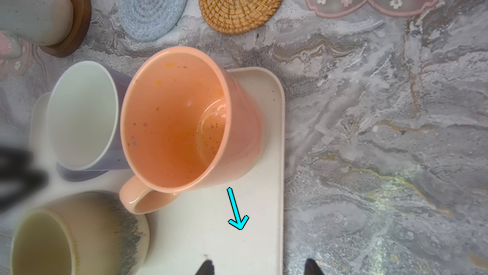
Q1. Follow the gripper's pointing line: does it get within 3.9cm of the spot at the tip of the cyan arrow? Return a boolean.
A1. False

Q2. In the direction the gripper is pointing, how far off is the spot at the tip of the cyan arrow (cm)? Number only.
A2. 10

